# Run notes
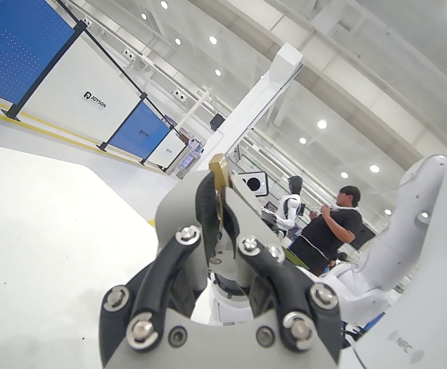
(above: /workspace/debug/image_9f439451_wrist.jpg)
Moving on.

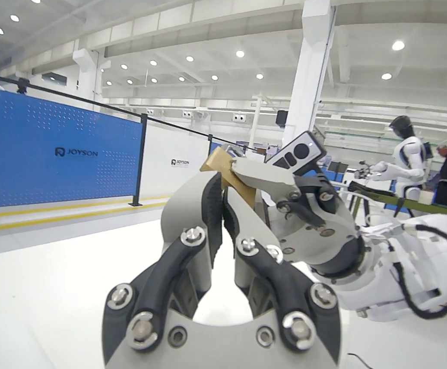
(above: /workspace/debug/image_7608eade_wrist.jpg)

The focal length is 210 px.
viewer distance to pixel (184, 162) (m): 3.34
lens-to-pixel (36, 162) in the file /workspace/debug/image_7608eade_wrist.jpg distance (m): 1.74
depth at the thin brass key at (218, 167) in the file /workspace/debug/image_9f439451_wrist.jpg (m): 0.14
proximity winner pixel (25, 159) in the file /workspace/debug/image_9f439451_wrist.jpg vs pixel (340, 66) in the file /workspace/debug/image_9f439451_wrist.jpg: pixel (25, 159) in the file /workspace/debug/image_9f439451_wrist.jpg
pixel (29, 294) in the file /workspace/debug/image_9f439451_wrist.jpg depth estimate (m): 0.23
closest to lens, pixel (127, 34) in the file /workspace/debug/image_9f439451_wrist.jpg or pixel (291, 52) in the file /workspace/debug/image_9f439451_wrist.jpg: pixel (291, 52) in the file /workspace/debug/image_9f439451_wrist.jpg
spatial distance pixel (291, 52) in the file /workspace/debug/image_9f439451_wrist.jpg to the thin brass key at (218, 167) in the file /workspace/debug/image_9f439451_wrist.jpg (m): 3.93
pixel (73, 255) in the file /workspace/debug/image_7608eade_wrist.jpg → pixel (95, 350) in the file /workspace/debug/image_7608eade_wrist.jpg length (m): 0.25
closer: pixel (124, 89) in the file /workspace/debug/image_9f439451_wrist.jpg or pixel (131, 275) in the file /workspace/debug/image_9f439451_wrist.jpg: pixel (131, 275) in the file /workspace/debug/image_9f439451_wrist.jpg
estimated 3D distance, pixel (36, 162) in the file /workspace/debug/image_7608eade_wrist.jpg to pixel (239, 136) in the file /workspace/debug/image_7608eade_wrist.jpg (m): 5.02
